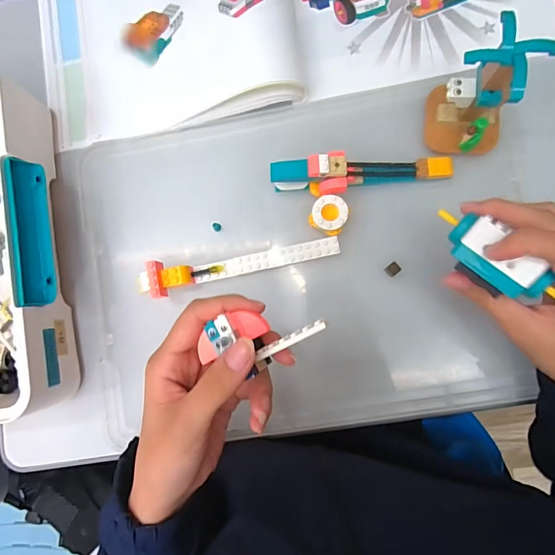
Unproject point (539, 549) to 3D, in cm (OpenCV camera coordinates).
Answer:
(14.2, 14.7, 21.4)

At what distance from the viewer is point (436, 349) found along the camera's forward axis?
0.351 metres

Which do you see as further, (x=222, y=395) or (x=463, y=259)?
(x=463, y=259)

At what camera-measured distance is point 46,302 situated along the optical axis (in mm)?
330

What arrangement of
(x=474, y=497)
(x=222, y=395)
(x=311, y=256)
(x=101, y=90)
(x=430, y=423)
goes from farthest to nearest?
(x=430, y=423)
(x=101, y=90)
(x=311, y=256)
(x=474, y=497)
(x=222, y=395)

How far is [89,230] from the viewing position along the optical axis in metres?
0.386

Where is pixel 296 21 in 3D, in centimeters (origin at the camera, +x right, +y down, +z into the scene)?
(1.9, -24.6, 38.0)

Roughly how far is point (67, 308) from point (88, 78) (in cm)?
23.5

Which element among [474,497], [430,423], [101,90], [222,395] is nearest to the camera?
[222,395]

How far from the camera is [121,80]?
0.396 m

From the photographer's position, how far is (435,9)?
37.9cm

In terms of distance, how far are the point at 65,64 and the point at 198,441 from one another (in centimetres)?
40.7

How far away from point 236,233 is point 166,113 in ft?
0.465

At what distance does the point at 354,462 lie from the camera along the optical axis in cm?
29.1

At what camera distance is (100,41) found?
402 mm

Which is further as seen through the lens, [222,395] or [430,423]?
[430,423]

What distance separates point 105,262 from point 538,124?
42.1 cm

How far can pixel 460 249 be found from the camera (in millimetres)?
252

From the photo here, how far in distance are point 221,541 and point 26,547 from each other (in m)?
0.651

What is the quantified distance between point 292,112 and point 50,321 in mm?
288

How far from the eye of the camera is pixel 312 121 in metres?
0.374

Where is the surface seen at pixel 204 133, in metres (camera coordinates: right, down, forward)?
(-0.071, -0.140, 0.385)
